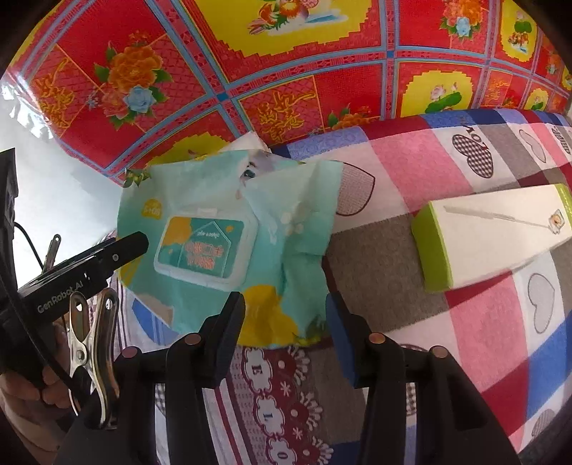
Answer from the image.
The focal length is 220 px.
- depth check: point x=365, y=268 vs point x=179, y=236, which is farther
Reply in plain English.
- Point x=179, y=236.
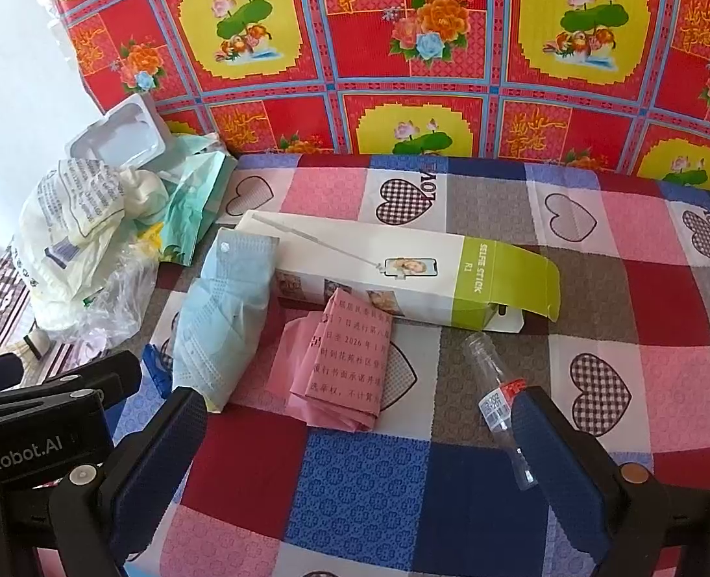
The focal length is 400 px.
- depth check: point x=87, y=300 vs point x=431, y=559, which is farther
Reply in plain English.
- Point x=87, y=300.
